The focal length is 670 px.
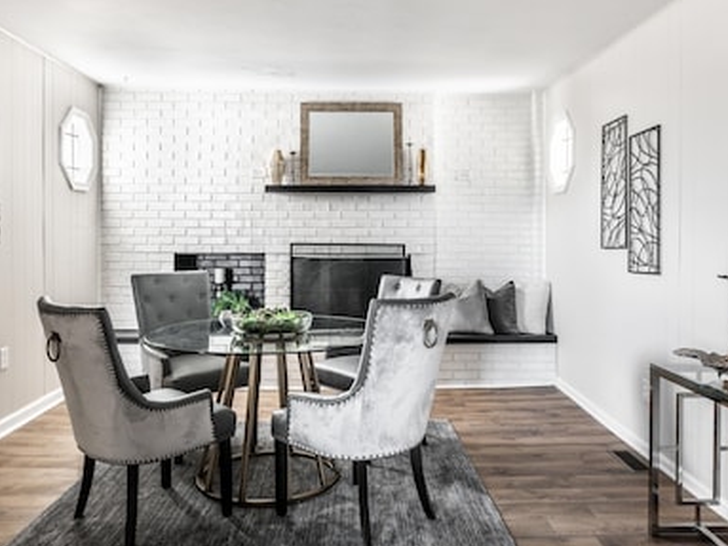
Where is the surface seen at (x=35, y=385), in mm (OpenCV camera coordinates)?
(-2184, 745, 4336)

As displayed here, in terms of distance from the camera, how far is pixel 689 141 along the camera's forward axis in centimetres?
329

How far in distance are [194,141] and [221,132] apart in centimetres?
24

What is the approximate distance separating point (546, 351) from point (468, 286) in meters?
0.81

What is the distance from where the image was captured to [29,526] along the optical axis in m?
2.62

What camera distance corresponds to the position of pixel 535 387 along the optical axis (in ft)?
17.4

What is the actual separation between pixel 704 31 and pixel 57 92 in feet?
13.1

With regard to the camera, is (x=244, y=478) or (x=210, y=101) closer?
(x=244, y=478)

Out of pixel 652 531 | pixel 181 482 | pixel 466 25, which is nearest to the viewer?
pixel 652 531

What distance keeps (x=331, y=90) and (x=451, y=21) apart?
191 cm

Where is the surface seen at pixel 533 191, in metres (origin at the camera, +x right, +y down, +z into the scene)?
(1.42, -0.69, 5.77)

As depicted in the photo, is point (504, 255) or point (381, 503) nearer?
point (381, 503)

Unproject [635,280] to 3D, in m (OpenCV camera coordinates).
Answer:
(1.53, 0.05, 3.87)

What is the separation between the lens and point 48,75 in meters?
4.53

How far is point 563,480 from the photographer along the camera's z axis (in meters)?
3.25

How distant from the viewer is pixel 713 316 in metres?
3.05

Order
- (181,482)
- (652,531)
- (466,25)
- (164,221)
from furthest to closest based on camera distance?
(164,221), (466,25), (181,482), (652,531)

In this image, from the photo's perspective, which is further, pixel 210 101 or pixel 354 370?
pixel 210 101

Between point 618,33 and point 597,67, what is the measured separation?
499 mm

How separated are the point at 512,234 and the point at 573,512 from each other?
10.5ft

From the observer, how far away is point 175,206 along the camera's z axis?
5585 mm

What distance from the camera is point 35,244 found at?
432 centimetres

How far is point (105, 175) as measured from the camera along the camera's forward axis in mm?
5531
